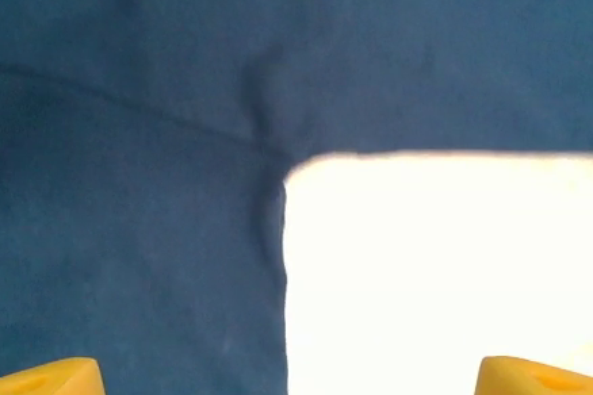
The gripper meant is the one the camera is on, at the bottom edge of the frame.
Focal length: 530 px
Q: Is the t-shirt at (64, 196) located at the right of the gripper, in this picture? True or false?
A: false
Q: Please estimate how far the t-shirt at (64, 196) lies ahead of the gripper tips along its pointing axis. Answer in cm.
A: 7.5 centimeters
